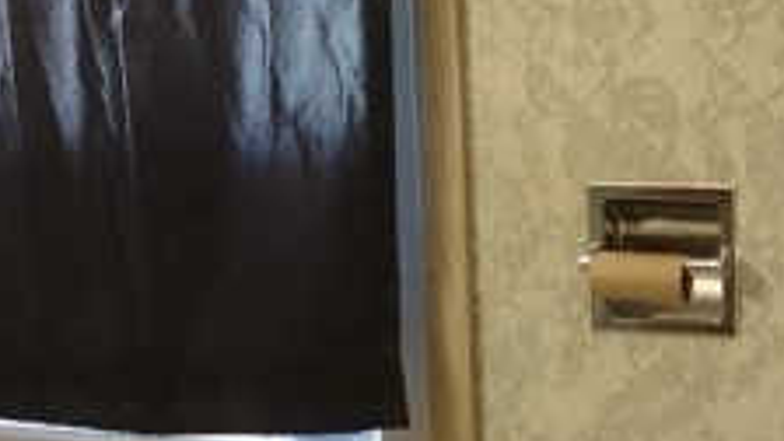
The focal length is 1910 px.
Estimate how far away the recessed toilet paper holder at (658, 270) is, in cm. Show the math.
Opposite edges: (578, 263), (737, 262)
Physical size ≈ 17.8 cm
Size in pixels = √((737 − 578)² + (263 − 262)²) = 159 px
Depth = focal length × physical size / size in pixels = 1910 × 17.8 / 159 = 213.8 cm
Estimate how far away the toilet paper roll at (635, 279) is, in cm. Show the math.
Opposite edges: (583, 275), (689, 283)
Physical size ≈ 11.7 cm
Size in pixels = √((689 − 583)² + (283 − 275)²) = 106 px
Depth = focal length × physical size / size in pixels = 1910 × 11.7 / 106 = 210.8 cm
